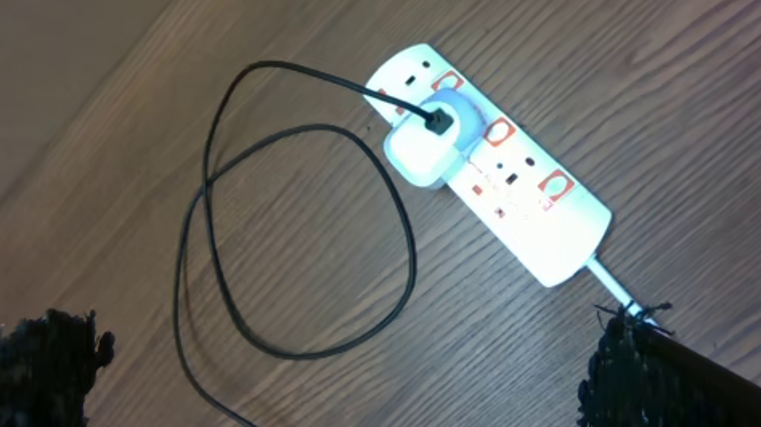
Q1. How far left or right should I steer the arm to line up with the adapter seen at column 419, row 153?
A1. 1.9 inches right

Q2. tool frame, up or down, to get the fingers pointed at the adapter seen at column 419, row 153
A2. down

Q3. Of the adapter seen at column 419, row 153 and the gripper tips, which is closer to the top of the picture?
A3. the adapter seen at column 419, row 153

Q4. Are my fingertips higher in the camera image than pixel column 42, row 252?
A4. no

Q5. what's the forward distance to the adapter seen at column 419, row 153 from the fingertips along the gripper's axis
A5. 10.1 inches

